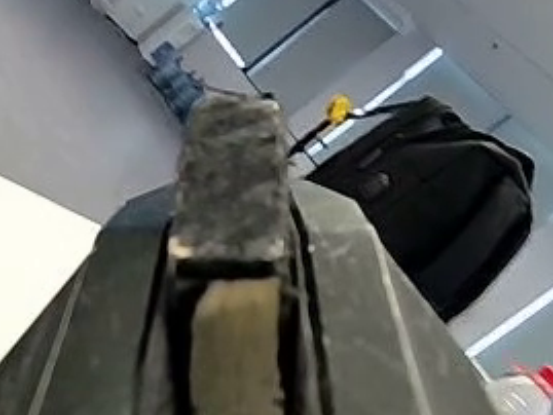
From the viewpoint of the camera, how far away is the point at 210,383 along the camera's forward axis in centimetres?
6.9

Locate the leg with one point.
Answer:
(233,321)

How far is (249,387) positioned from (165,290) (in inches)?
0.56

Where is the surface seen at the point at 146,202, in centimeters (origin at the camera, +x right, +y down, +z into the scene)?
(-1.7, -0.1, 8.1)

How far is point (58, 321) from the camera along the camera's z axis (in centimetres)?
6.6

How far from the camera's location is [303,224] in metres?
0.078

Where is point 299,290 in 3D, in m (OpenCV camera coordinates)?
(0.002, 0.009, 0.071)

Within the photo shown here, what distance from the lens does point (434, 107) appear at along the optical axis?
82.0 cm

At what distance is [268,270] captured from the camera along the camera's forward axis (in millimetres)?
67

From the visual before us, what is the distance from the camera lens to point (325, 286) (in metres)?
0.070

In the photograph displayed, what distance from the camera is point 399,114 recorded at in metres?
0.827

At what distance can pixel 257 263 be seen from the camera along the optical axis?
0.217ft
